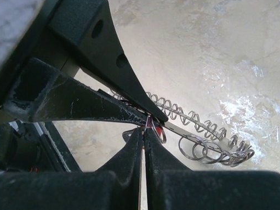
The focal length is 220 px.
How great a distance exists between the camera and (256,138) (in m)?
0.31

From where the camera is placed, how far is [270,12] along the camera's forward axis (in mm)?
375

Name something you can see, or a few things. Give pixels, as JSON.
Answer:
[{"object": "keyring", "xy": [197, 127]}]

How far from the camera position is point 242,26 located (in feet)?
1.28

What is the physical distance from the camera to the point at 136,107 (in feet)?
0.50

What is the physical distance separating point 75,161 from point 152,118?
324 mm

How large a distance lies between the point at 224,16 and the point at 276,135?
0.805ft

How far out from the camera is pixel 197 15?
1.456ft

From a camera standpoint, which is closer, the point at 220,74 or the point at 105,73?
the point at 105,73

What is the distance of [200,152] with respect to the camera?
33.5 cm

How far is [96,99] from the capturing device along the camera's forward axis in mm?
113

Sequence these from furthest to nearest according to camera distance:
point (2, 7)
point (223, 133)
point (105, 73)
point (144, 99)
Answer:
point (223, 133), point (144, 99), point (105, 73), point (2, 7)

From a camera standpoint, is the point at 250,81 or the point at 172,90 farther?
the point at 172,90

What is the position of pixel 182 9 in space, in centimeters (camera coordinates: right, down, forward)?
(9.2, -20.6, 46.7)

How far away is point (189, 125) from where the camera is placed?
36.0 cm

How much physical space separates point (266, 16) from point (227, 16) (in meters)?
0.07

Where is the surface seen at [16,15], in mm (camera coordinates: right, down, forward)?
(-38, -28, 67)

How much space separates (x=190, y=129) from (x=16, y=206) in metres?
0.34
